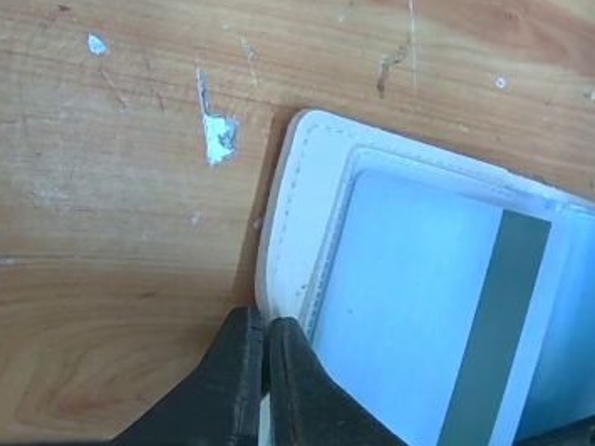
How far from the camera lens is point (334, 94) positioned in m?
0.154

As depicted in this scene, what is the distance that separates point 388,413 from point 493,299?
0.133ft

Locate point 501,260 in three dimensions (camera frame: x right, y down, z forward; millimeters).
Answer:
(52, 10, 187)

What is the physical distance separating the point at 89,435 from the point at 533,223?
0.120 metres

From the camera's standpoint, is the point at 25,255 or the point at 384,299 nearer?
the point at 25,255

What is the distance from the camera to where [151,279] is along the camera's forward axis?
0.137m

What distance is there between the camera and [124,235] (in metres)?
0.132

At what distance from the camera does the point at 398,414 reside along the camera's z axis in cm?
17.9

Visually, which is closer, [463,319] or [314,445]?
[314,445]

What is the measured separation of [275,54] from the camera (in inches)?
5.66

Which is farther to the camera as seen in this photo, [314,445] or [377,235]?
[377,235]

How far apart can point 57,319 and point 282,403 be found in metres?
0.053

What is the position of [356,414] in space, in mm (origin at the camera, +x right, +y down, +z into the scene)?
(7, 25, 92)

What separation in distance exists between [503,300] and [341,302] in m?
0.051

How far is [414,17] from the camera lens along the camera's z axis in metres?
0.163

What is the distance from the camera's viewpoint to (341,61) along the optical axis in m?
0.153

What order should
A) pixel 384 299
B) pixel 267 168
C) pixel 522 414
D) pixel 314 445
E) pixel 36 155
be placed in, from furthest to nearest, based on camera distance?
pixel 522 414
pixel 384 299
pixel 267 168
pixel 36 155
pixel 314 445

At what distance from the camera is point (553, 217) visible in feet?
0.624

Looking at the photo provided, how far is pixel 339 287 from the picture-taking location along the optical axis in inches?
6.35

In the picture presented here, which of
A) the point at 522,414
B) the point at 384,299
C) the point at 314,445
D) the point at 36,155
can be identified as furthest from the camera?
the point at 522,414

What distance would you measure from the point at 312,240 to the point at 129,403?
0.050 metres

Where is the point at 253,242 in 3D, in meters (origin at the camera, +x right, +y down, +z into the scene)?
(-0.009, 0.004, 0.149)

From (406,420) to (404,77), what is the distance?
83mm
